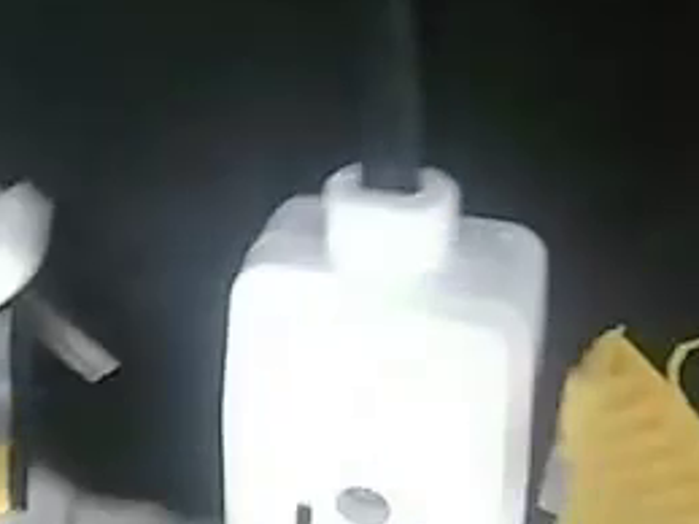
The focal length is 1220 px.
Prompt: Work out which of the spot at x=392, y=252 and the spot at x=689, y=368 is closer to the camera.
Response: The spot at x=392, y=252

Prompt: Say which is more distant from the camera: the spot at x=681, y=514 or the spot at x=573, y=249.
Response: The spot at x=573, y=249

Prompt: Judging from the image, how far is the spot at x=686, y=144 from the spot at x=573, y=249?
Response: Roughly 0.7 inches

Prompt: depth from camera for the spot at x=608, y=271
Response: Roughly 6.1 inches

